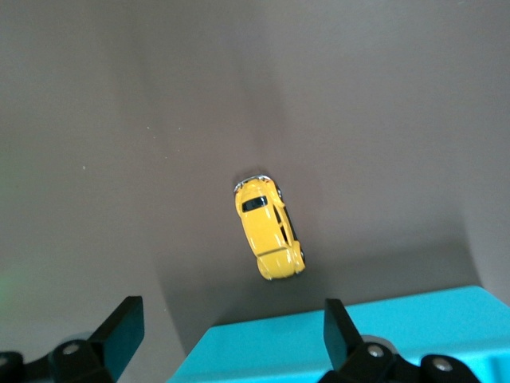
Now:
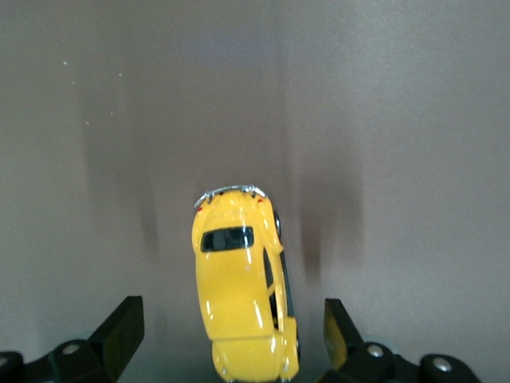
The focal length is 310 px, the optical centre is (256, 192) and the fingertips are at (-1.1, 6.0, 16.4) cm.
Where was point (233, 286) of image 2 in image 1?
[261, 226]
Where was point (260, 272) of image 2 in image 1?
[273, 217]
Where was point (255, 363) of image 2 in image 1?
[281, 265]
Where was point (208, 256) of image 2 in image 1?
[246, 215]
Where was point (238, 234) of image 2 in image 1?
[259, 201]
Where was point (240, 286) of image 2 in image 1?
[265, 226]
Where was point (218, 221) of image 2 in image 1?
[248, 196]
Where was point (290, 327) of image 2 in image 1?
[296, 245]
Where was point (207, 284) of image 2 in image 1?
[249, 229]
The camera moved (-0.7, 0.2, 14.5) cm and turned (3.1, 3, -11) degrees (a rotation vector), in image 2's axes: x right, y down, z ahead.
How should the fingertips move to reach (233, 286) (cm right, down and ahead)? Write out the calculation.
Match in image 1: (261, 226)
Lens distortion: small
Corrected for the turn = (261, 226) rotated by (-3.1, -3, 11) degrees = (237, 242)
Disparity in y = 242 - 286 = -44 px
Pixels from centre = 242 - 192 = 50 px
Depth = (focal length * move down - pixels from centre * move ahead) / disparity = (310 * 0.2 - 50 * 14.5) / (-44) = (62 - 725) / (-44) = -663 / (-44) = 15.1 cm
Right of the camera = (x - centre x) * depth / focal length = (233 - 256) * 15.1 / 310 = -1.1 cm
Down from the camera = (y - centre y) * depth / focal length = (286 - 192) * 15.1 / 310 = 4.6 cm
Offset = (right, down, depth) - fingertips = (-1.1, 4.6, 15.1) - (-1.1, 6.0, 16.4) = (0.0, -1.4, -1.3) cm
If I closed now, would that point be between the fingertips? maybe
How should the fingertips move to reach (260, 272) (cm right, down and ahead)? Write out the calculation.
Match in image 1: (273, 217)
Lens distortion: small
Corrected for the turn = (273, 217) rotated by (-3.1, -3, 11) degrees = (250, 235)
Disparity in y = 235 - 272 = -37 px
Pixels from centre = 235 - 192 = 43 px
Depth = (focal length * move down - pixels from centre * move ahead) / disparity = (310 * 0.2 - 43 * 14.5) / (-37) = (62 - 623.5) / (-37) = -561.5 / (-37) = 15.2 cm
Right of the camera = (x - centre x) * depth / focal length = (260 - 256) * 15.2 / 310 = 0.2 cm
Down from the camera = (y - centre y) * depth / focal length = (272 - 192) * 15.2 / 310 = 3.9 cm
Offset = (right, down, depth) - fingertips = (0.2, 3.9, 15.2) - (-1.1, 6.0, 16.4) = (1.3, -2.1, -1.2) cm
If I closed now, would that point be between the fingertips? no
